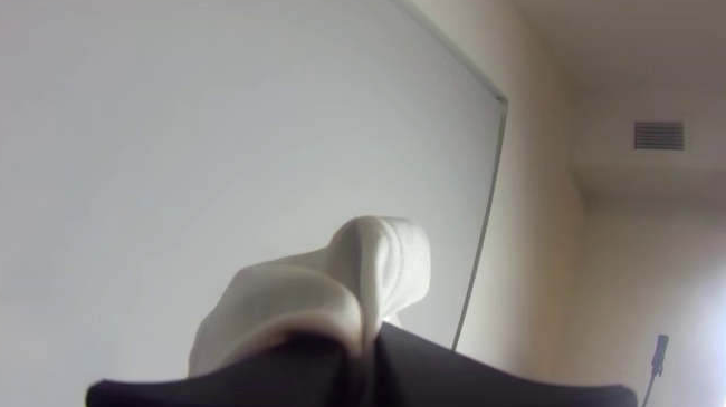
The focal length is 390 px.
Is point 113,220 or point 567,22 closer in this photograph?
point 113,220

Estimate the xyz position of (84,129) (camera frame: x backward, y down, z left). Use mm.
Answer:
(-421, -108, 379)

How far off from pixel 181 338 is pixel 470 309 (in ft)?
2.667

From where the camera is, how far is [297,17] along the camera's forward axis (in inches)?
25.71

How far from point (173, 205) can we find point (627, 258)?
6.354ft

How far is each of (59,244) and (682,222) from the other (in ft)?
7.386

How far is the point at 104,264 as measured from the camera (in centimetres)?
44.3

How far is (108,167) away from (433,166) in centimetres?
70.5

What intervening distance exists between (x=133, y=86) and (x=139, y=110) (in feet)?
0.127

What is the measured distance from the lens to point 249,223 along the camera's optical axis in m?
0.605

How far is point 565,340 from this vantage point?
5.374 feet

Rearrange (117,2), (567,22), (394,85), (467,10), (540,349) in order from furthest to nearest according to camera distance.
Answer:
(540,349)
(567,22)
(467,10)
(394,85)
(117,2)

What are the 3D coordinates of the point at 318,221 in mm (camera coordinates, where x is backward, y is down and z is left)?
(-699, 32, 80)

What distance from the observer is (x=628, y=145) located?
143.9cm

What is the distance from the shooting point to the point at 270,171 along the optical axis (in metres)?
0.630

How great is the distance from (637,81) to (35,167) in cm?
204.1

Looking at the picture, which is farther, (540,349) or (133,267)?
(540,349)

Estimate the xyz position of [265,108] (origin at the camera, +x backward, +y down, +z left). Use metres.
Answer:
(-0.620, -0.161, 0.163)

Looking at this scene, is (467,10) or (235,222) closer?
(235,222)

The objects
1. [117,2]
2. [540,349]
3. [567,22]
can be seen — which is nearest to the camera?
[117,2]

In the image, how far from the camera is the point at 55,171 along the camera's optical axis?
0.393 meters

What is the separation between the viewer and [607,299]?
158.2 centimetres

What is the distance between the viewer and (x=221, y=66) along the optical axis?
1.845 feet
